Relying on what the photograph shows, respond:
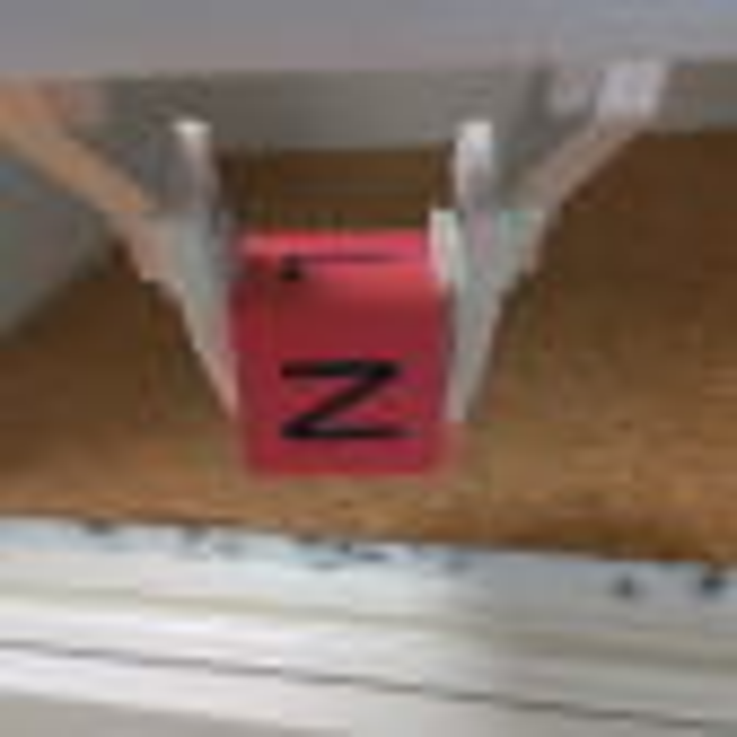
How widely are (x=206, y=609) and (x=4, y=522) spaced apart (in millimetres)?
65

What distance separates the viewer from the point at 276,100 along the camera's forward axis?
0.480 metres

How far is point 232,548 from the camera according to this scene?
226mm

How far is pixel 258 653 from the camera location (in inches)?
7.95

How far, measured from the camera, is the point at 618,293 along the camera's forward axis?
0.968 ft

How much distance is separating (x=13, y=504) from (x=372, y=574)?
9.6 centimetres

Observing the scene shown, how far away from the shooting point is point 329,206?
403mm

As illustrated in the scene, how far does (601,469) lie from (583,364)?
4.9 centimetres

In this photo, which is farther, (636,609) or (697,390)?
(697,390)

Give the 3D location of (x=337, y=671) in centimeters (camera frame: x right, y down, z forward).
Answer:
(-0.8, 6.4, 19.5)

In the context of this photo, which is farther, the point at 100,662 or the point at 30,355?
the point at 30,355

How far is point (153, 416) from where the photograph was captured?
10.45 inches

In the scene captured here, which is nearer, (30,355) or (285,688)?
(285,688)

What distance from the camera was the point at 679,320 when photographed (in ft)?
0.904

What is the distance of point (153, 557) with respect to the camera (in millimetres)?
232

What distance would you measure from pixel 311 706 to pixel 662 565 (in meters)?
0.079

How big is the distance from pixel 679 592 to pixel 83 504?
14.4cm

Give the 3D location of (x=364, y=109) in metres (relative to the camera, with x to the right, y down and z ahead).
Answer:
(-0.007, -0.133, 0.472)

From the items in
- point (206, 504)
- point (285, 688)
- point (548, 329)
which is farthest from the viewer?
point (548, 329)

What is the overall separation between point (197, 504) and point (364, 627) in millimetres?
54

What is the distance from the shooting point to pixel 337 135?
480 mm

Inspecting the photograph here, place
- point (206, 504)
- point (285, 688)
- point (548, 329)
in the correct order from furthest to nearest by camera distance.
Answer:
point (548, 329) → point (206, 504) → point (285, 688)

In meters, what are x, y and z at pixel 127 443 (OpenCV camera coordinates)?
(-0.069, 0.020, 0.255)
